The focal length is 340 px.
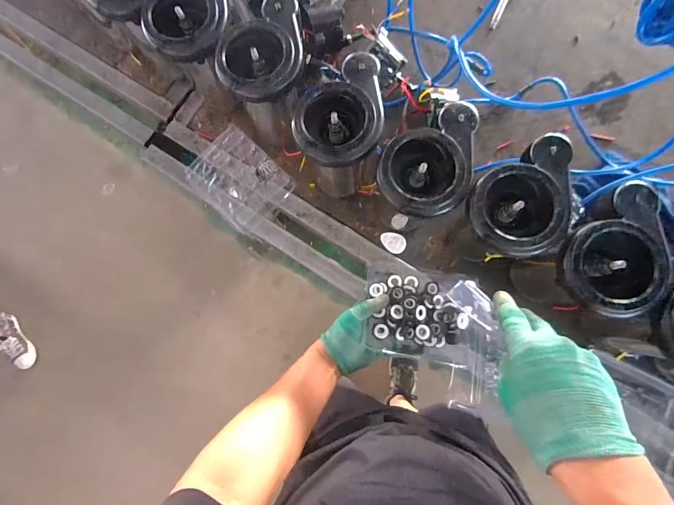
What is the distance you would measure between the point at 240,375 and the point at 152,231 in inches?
32.00

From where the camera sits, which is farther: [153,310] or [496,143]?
[153,310]

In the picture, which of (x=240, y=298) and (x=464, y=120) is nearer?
(x=464, y=120)

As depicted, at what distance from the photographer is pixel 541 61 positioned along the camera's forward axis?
25.54 inches

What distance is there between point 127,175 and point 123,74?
3.375ft

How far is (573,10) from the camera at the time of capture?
66.1 cm

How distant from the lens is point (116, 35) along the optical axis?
651 mm

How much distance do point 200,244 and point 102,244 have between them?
42.3cm

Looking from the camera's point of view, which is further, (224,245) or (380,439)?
(224,245)

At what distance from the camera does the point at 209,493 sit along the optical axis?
0.345 meters

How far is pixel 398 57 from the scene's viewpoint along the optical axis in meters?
0.591

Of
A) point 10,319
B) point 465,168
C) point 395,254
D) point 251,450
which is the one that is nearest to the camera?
point 251,450

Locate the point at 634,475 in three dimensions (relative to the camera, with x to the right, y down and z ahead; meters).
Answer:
(0.211, 0.159, 0.239)

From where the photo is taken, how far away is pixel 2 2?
2.266ft

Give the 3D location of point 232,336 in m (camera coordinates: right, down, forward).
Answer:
(-0.473, 0.383, 1.528)

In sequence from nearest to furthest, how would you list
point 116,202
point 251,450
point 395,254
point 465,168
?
point 251,450 → point 465,168 → point 395,254 → point 116,202

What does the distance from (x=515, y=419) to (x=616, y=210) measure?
309mm

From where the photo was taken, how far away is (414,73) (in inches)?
25.99

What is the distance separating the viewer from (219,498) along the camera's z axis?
34.4cm

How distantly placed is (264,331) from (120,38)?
1149mm

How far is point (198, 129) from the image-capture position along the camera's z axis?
0.659m

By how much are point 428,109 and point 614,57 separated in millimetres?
393

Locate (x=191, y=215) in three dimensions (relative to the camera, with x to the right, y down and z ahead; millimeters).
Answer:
(-712, -183, 1646)
